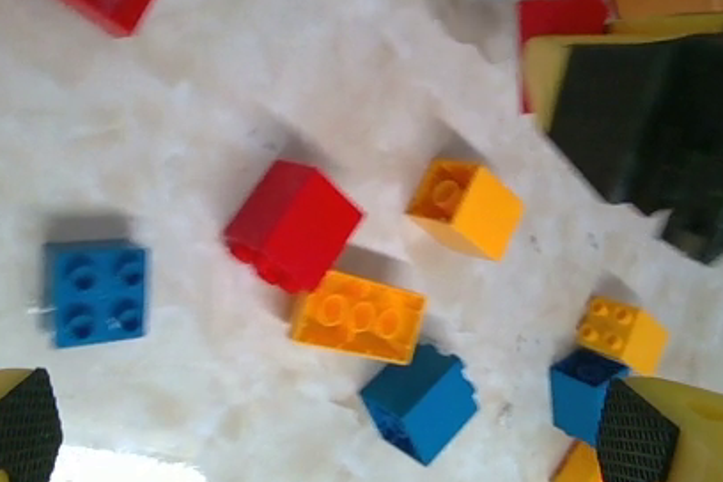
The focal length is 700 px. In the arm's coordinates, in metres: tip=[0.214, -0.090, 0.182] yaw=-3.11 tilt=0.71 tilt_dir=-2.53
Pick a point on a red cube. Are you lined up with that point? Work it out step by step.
Red cube: pixel (293, 225)
Going straight down, the gripper lands at: (24, 215)
Gap right in the image ≈ 0.087 m
Gap up in the image ≈ -0.007 m
Image right, in the arm's axes = (cos(yaw), sin(yaw)) = (cos(-3.11), sin(-3.11)) = (-1.000, -0.032)
Image up, in the arm's axes = (-sin(yaw), cos(yaw)) = (0.032, -1.000)
Move = gap right × image right + gap up × image up = 0.087 × (-1.000, -0.032) + (-0.007) × (0.032, -1.000) = (-0.087, 0.004) m
New position = tip + move = (0.214, -0.090) + (-0.087, 0.004) = (0.127, -0.086) m
Distance to move = √((-0.087)² + 0.004²) = 0.087 m
Lined up (within 0.02 m)? 0.087 ≥ 0.02, so no
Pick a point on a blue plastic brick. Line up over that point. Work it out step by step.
Blue plastic brick: pixel (419, 403)
Going straight down, the gripper lands at: (24, 215)
Gap right in the image ≈ 0.153 m
Gap up in the image ≈ -0.093 m
Image right, in the arm's axes = (cos(yaw), sin(yaw)) = (cos(-3.11), sin(-3.11)) = (-1.000, -0.032)
Image up, in the arm's axes = (-sin(yaw), cos(yaw)) = (0.032, -1.000)
Move = gap right × image right + gap up × image up = 0.153 × (-1.000, -0.032) + (-0.093) × (0.032, -1.000) = (-0.156, 0.088) m
New position = tip + move = (0.214, -0.090) + (-0.156, 0.088) = (0.058, -0.002) m
Distance to move = √((-0.156)² + 0.088²) = 0.179 m
Already lined up (within 0.02 m)? 0.179 ≥ 0.02, so no
